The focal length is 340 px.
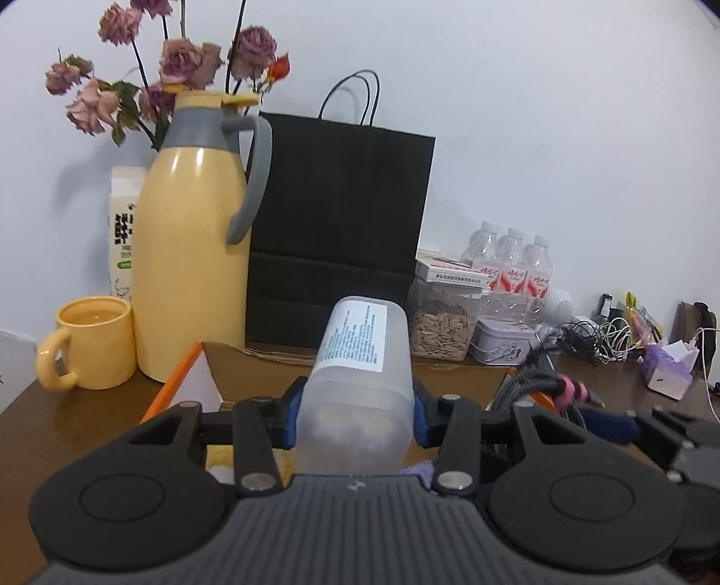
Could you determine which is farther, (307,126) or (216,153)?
(307,126)

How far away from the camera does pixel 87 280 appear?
0.51 metres

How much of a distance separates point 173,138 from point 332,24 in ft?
1.29

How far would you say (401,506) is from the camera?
5.3 centimetres

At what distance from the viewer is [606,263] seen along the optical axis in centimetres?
65.2

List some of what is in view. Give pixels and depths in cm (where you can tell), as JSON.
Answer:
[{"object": "open cardboard box", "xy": [252, 365], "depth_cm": 29.7}, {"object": "yellow mug", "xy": [90, 341], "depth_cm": 25.6}, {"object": "seed jar", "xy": [443, 328], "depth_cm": 49.1}, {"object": "black bag", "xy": [338, 234], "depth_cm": 45.4}, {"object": "yellow jug", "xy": [189, 251], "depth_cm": 29.1}, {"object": "counter", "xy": [67, 418]}]

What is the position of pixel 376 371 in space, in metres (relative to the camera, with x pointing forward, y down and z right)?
(0.119, 0.025, 0.007)

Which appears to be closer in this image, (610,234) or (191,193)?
(191,193)

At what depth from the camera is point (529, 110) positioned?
20.90 inches

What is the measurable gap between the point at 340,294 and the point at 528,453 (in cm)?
41.4

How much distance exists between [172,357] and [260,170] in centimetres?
20.8

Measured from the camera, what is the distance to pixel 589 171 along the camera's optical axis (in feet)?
1.91

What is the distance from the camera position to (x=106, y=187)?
470mm

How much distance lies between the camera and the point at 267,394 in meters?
0.31

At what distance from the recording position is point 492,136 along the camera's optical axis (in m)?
0.54

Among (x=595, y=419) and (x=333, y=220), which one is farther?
(x=333, y=220)

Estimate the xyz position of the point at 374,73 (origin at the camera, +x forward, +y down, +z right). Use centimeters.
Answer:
(48.4, -39.2, 2.8)

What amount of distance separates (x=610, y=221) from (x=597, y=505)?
0.84 m
